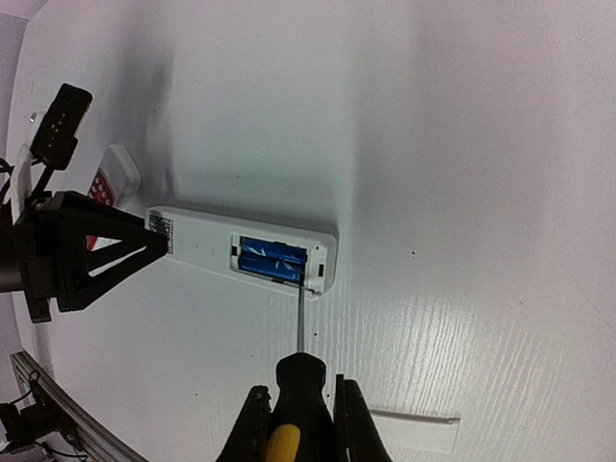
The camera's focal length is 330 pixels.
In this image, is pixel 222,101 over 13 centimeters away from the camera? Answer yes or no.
Yes.
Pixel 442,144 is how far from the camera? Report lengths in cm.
16.1 centimeters.
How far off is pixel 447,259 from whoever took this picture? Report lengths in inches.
6.5 inches.
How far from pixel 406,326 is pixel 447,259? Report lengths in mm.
45 millimeters.
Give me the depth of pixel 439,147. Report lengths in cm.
16.2 centimeters.
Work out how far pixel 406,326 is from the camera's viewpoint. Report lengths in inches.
7.0 inches.
